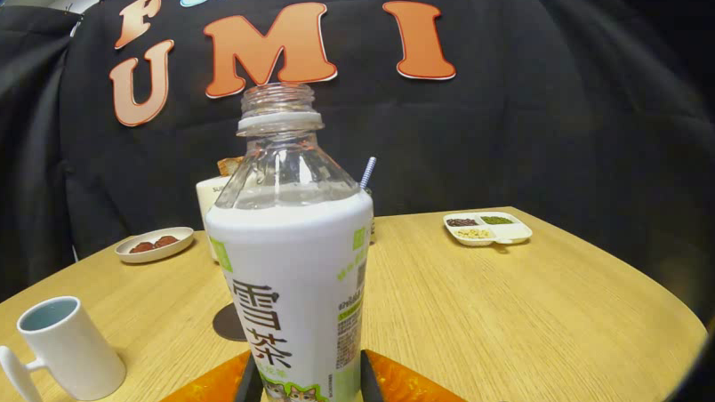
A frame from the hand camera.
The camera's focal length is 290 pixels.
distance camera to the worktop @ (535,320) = 22.6 cm
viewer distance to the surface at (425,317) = 26.0 cm
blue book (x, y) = not in frame
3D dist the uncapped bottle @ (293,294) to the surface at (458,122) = 68.4 cm
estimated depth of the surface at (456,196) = 69.8 cm
